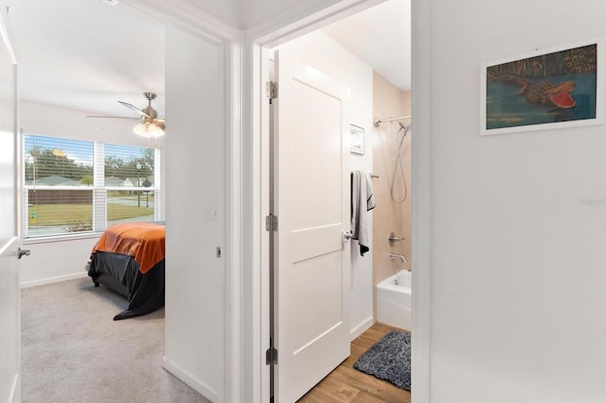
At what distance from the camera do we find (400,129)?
3.54 metres

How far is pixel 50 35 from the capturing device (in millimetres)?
2461

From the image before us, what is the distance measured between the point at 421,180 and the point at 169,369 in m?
2.12

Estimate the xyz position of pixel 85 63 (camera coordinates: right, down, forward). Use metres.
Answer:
(-2.08, -1.32, 3.01)

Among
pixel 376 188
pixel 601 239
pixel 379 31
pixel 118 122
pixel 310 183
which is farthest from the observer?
pixel 118 122

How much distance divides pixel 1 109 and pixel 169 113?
3.52 feet

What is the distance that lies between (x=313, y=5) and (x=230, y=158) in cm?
81

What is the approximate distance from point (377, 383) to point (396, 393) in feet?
0.46

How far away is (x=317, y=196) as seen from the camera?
6.69 ft

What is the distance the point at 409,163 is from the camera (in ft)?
11.9

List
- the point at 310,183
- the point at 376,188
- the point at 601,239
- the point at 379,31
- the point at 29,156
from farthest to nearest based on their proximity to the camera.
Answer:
the point at 29,156
the point at 376,188
the point at 379,31
the point at 310,183
the point at 601,239

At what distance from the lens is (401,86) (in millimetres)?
3596

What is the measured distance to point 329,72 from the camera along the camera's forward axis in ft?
8.10

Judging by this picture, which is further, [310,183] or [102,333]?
[102,333]

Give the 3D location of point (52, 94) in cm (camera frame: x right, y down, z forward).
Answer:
(-313, -134, 394)

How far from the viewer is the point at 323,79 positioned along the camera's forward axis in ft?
6.85

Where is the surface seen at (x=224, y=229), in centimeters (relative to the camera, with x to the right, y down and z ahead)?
(-42, 15, 169)

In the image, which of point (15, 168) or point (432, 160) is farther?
point (15, 168)

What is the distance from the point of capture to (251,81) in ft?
5.41

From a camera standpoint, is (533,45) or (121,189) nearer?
(533,45)

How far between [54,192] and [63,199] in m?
0.14

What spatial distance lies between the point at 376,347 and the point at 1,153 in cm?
254

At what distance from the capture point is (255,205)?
1.66m
